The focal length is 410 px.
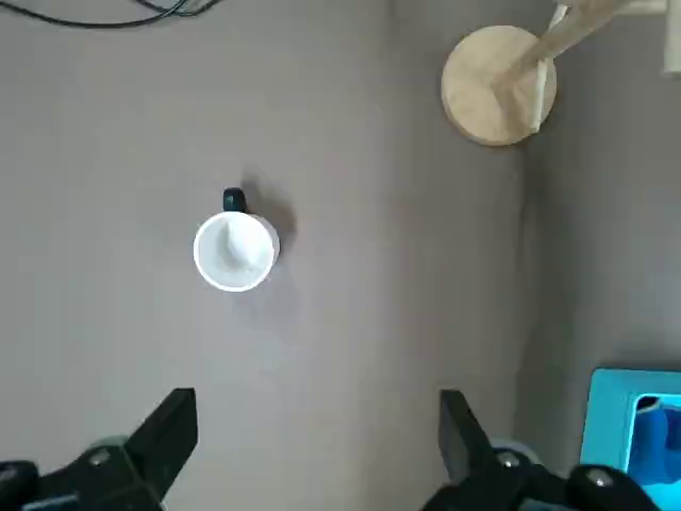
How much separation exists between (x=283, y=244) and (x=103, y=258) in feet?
0.83

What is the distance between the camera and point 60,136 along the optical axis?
554 mm

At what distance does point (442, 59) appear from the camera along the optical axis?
0.54 meters

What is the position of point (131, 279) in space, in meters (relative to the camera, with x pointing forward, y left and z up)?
(0.581, 0.298, -0.025)

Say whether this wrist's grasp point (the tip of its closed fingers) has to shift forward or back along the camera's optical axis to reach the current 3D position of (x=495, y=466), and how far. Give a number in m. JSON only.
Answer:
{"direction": "back", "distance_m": 0.063}

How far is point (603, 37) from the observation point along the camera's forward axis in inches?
21.27

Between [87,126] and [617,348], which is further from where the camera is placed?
[617,348]

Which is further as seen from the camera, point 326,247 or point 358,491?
point 358,491

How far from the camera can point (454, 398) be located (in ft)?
0.42

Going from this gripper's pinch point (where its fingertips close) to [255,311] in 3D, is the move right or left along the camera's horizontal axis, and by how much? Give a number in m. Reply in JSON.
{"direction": "left", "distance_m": 0.115}

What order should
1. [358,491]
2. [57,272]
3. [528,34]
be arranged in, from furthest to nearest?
[358,491]
[57,272]
[528,34]

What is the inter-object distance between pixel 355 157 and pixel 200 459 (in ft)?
1.64

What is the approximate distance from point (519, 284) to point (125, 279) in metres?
0.56

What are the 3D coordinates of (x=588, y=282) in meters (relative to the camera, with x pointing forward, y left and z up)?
(0.585, -0.352, -0.030)

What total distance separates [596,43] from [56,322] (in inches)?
32.96

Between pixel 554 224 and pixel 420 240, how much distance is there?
18.9 cm

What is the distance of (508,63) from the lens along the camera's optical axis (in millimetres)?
532

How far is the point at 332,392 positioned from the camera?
605 millimetres

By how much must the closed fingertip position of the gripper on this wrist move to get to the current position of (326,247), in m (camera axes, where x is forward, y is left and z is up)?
(0.420, 0.014, 0.070)

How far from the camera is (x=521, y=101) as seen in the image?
538 mm

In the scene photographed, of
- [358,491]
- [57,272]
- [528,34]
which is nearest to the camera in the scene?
[528,34]

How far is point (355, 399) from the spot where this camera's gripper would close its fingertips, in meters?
0.48

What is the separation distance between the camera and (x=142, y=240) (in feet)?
1.88

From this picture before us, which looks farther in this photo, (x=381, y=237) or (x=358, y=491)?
(x=358, y=491)

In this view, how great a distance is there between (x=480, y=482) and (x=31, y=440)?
29.67 inches

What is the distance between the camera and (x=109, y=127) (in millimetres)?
553

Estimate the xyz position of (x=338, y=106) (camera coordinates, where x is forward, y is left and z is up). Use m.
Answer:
(0.551, 0.005, 0.207)
